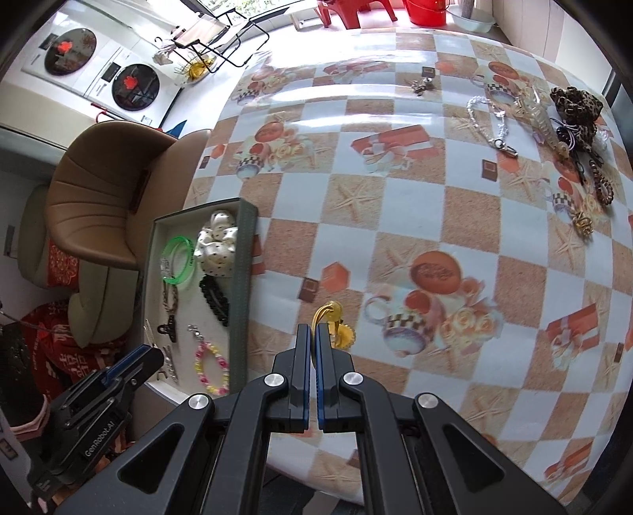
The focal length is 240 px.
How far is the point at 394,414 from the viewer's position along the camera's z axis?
6.1 centimetres

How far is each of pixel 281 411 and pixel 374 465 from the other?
35mm

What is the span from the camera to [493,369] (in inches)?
6.88

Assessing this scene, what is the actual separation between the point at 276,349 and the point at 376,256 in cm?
15.1

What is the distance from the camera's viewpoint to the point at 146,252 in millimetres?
623

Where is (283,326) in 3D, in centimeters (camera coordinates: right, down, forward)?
(-3.0, 6.3, 27.0)

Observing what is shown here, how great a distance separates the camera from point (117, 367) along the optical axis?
0.149m

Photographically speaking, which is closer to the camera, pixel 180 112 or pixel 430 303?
pixel 430 303

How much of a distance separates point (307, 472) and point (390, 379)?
164 millimetres

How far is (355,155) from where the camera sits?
0.263 meters

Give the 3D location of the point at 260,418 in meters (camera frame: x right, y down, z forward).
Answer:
(-0.015, 0.043, 0.061)

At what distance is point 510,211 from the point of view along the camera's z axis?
185 mm

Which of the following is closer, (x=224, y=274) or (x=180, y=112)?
(x=224, y=274)

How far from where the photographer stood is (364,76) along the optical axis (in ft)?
0.882

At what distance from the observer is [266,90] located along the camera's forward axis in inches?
13.51

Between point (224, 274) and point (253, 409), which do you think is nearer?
point (253, 409)

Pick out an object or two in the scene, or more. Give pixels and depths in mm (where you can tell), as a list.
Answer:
- small charm (421,83): 234 mm
- bead chain (491,119)
- yellow charm (334,323): 158 mm

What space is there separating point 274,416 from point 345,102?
354 mm
